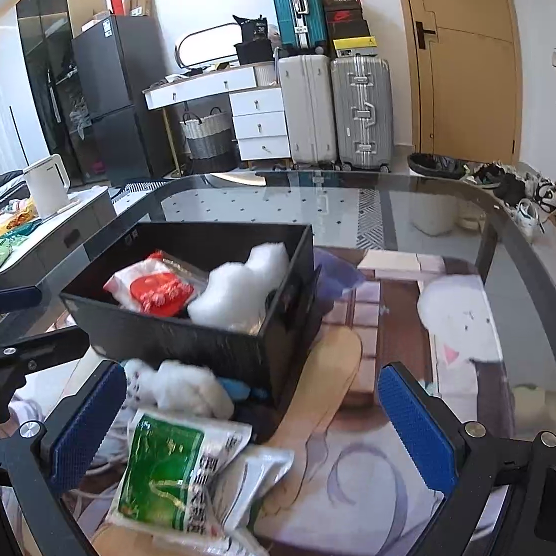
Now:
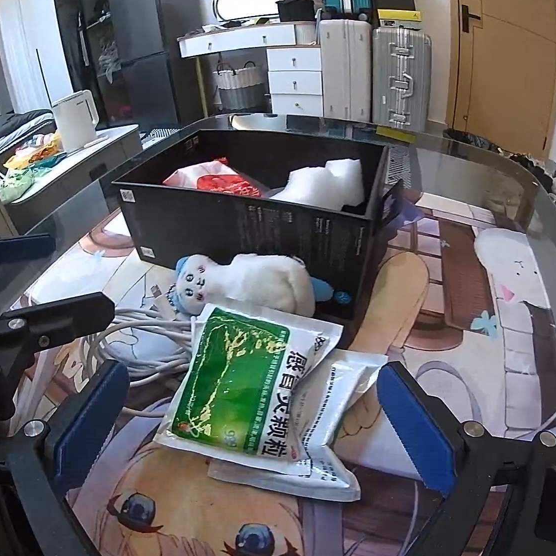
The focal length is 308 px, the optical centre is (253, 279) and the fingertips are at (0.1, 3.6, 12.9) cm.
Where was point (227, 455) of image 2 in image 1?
[160, 532]
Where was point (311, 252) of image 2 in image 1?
[222, 360]
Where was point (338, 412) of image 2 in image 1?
[248, 502]
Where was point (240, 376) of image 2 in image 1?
[165, 472]
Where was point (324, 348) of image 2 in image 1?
[236, 446]
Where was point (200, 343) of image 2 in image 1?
[132, 445]
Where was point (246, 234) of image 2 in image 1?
[167, 345]
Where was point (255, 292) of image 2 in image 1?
[175, 401]
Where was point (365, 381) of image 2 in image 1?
[276, 472]
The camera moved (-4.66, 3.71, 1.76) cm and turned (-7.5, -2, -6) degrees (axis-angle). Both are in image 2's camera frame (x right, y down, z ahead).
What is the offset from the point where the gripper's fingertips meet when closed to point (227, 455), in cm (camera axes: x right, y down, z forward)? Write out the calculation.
In image 1: (160, 532)
Lens distortion: too large to triangulate
Depth by eye ~ 11.6 cm
Right of the camera ~ -1.1 cm
Down from the camera ~ 7.5 cm
Offset = (right, down, depth) - fingertips = (-1.1, 7.5, 11.6) - (0.1, 3.6, 12.9) = (-1.2, 3.9, -1.3) cm
Between the fingers? no
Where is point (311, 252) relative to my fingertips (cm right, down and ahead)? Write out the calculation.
In image 1: (222, 360)
Lens distortion: small
Corrected for the turn = (222, 360) rotated by (7.5, 2, 6) degrees = (227, 315)
Disparity in x = 227 - 311 = -84 px
Pixels from centre = 227 - 253 = -26 px
Depth = (focal length * move right - pixels from centre * move ahead) / disparity = (308 * (-4.66) - (-26) * 1.76) / (-84) = (-1435.28 - (-45.76)) / (-84) = -1389.52 / (-84) = 16.5 cm
Right of the camera = (x - centre x) * depth / focal length = (311 - 253) * 16.5 / 308 = 3.1 cm
Down from the camera = (y - centre y) * depth / focal length = (252 - 279) * 16.5 / 308 = -1.4 cm
Offset = (right, down, depth) - fingertips = (3.1, -1.4, 16.5) - (0.1, 3.6, 12.9) = (3.0, -5.0, 3.6) cm
Between the fingers? no
